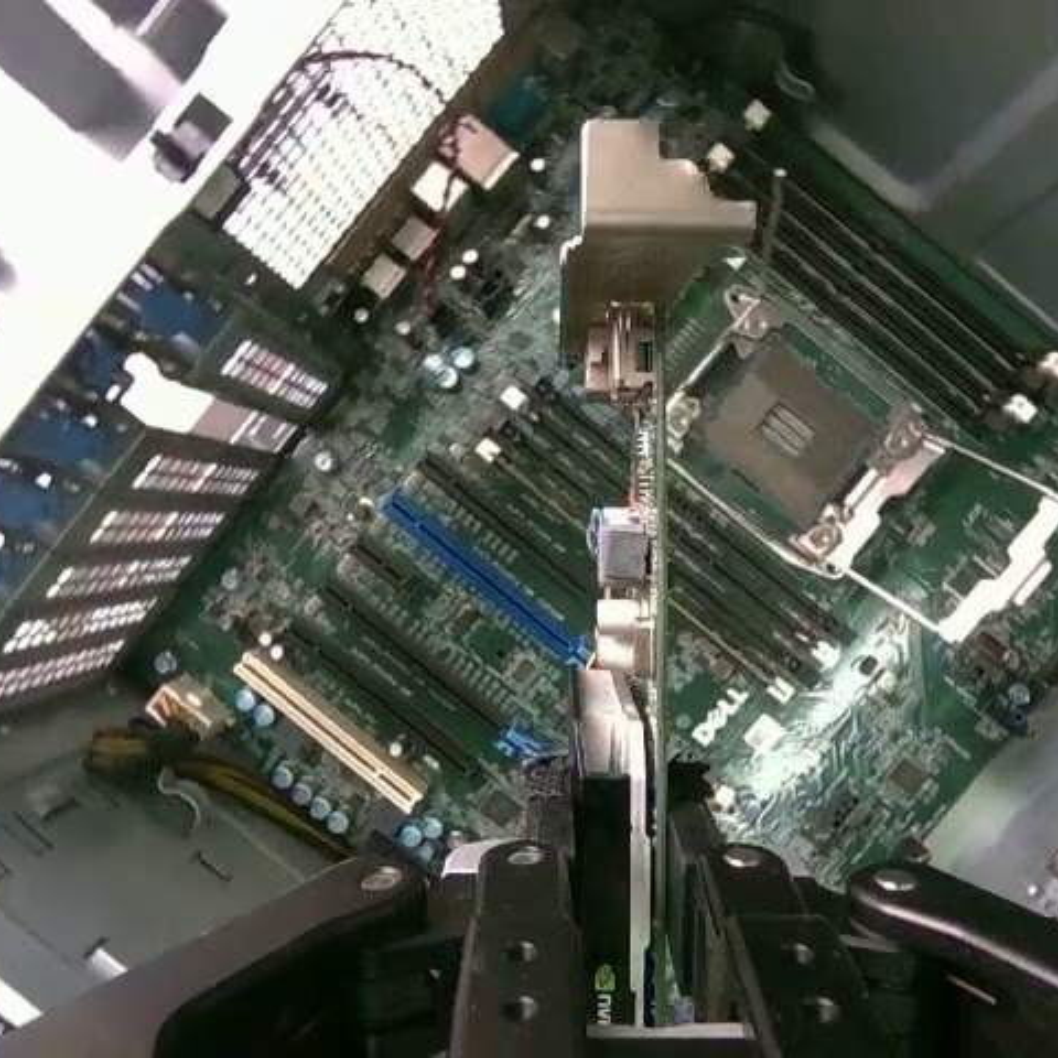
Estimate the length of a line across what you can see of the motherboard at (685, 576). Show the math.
Actual size ≈ 30.3 cm
Endpoints: (333, 303), (961, 791)
Apparent size = √((961 − 333)² + (791 − 303)²) = 795 px
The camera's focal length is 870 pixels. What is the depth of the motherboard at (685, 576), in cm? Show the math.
Distance from the camera = focal length × actual size ÷ apparent size = 870 × 30.3 ÷ 795 = 33.2 cm
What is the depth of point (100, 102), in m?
0.346
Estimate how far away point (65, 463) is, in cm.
22.4
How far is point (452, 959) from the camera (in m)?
0.097
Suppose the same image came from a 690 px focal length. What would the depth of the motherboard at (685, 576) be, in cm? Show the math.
Distance from the camera = focal length × actual size ÷ apparent size = 690 × 30.3 ÷ 795 = 26.3 cm
